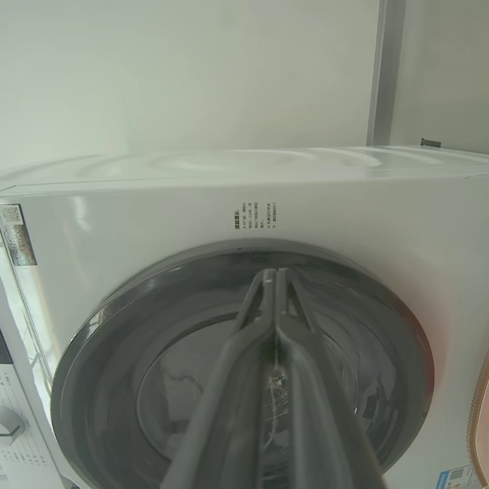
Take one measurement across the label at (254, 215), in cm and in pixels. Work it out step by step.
Physical size ≈ 4.9 cm
Edges: (233, 215), (278, 215)
Size in pixels = 278 - 233 = 45 px
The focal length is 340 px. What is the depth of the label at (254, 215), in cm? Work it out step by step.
Distance from the camera = focal length × physical size / size in pixels = 340 × 4.9 / 45 = 37.0 cm
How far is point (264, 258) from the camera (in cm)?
36.7
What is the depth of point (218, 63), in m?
0.825
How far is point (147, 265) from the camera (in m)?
0.378
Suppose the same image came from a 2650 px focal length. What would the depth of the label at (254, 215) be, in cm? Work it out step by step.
Distance from the camera = focal length × physical size / size in pixels = 2650 × 4.9 / 45 = 288.6 cm
